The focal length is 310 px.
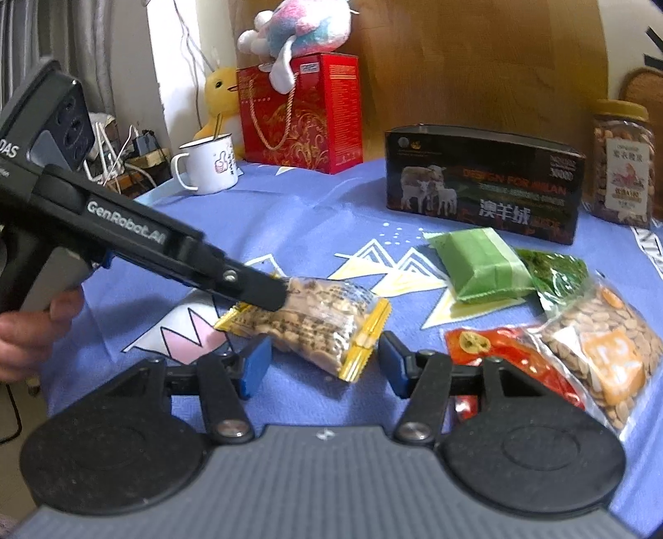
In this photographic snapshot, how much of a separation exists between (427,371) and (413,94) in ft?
1.614

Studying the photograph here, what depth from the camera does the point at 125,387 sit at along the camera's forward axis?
2.66 inches

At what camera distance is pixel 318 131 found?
17.62 inches

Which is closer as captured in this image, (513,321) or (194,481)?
(194,481)

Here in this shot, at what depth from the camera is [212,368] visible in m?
0.083

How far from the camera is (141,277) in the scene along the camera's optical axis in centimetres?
26.1

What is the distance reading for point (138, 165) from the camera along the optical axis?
2.188 ft

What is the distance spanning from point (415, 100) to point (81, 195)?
500 mm

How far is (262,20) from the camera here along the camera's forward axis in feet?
1.442

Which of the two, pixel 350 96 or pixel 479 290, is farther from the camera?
pixel 350 96

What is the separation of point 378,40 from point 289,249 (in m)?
0.417

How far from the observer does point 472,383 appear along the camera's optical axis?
85mm

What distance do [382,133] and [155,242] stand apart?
0.497 meters

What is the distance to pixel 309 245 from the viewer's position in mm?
268

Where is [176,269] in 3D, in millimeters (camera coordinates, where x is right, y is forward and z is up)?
(-55, 109, -2)

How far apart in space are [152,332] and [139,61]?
0.833 metres

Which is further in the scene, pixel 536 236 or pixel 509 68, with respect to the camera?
pixel 509 68

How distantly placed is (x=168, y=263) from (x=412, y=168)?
250mm

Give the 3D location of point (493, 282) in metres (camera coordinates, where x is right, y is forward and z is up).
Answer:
(0.108, 0.174, -0.011)

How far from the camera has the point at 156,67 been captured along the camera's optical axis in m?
0.582

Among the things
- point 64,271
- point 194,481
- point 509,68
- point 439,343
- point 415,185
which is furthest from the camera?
point 509,68

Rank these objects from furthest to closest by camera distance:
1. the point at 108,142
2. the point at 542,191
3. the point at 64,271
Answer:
the point at 108,142, the point at 542,191, the point at 64,271

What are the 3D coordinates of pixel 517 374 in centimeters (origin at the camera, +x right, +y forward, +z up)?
(5.7, 7.3, -3.2)
